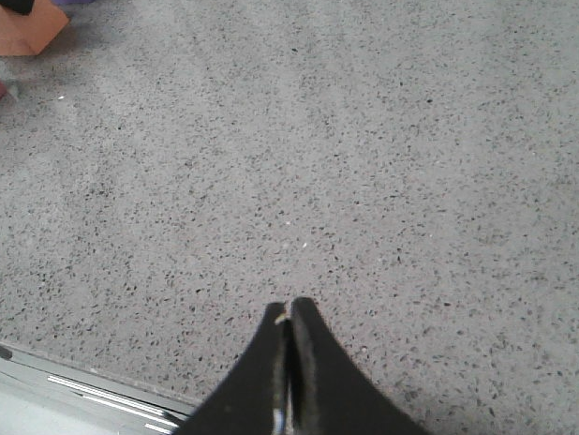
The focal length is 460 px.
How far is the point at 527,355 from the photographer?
20.2 cm

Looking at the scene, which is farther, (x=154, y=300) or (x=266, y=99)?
(x=266, y=99)

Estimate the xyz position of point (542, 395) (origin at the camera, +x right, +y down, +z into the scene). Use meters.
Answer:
(0.104, 0.073, 0.192)

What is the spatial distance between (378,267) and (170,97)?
0.234 m

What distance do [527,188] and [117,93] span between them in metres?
0.326

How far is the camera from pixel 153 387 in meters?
0.234

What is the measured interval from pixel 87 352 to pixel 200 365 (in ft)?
0.222

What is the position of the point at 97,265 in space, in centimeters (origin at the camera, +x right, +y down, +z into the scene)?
(-11.9, 3.0, 28.8)

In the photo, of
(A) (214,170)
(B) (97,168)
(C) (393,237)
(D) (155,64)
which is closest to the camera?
(C) (393,237)

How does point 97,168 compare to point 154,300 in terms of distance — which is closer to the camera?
point 154,300

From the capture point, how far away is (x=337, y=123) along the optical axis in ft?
1.029

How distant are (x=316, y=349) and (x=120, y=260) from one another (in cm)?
22.7

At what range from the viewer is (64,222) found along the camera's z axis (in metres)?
0.318

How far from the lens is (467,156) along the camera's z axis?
0.893 feet

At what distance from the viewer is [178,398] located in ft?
0.746

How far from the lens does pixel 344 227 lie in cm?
26.3

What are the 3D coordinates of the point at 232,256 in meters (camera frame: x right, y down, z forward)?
(-0.033, 0.023, 0.269)

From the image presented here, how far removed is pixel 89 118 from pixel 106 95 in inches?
1.13

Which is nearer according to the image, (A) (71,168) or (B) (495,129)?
(B) (495,129)

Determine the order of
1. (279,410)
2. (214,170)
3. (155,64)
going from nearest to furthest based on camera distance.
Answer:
(279,410) → (214,170) → (155,64)

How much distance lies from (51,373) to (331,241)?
172mm

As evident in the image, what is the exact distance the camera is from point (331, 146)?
0.302 metres

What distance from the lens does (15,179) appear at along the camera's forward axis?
359 mm
